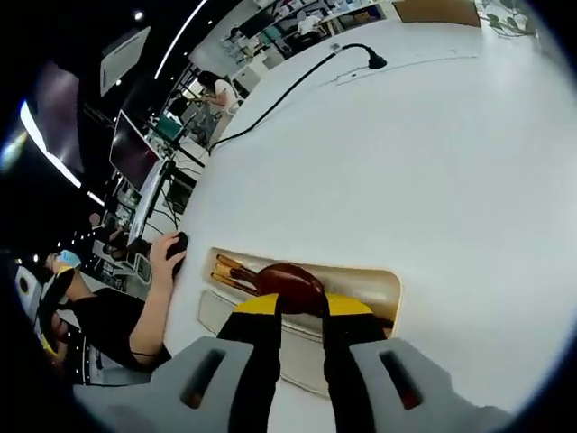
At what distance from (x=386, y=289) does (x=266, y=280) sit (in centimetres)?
8.8

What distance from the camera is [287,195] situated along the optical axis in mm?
239

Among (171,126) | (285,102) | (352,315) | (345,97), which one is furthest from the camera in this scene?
(171,126)

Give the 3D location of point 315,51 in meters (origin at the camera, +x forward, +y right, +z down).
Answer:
(0.536, 0.067, -0.604)

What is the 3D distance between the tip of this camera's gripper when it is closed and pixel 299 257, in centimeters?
6.0

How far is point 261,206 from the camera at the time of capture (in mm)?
261

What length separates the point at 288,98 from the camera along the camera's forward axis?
0.404m

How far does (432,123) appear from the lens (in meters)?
0.156

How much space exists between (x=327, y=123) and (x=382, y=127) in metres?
0.092

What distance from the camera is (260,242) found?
23.1 cm

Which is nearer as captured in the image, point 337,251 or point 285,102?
point 337,251

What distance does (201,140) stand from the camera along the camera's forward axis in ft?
6.856

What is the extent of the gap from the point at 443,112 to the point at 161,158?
2.165 ft

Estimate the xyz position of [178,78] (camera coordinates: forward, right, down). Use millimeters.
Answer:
(3471, -3282, -3599)

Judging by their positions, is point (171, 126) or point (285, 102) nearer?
point (285, 102)

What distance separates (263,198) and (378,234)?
168 millimetres

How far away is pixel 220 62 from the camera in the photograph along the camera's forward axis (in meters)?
3.675

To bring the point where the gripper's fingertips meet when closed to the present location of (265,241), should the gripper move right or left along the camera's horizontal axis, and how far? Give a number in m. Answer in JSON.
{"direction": "left", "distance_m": 0.051}

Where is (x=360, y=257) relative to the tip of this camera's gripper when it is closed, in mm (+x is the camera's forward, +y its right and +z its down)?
(22, 40, -16)

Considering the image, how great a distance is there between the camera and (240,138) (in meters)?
0.454

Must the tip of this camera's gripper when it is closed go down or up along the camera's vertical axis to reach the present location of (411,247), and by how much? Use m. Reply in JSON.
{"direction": "up", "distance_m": 0.027}

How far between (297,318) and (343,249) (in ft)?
0.250

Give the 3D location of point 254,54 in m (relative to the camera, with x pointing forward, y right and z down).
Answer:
(3.115, -0.976, -3.494)

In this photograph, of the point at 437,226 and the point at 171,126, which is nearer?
the point at 437,226

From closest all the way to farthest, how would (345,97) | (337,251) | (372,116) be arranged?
1. (337,251)
2. (372,116)
3. (345,97)

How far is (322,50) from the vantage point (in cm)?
49.9
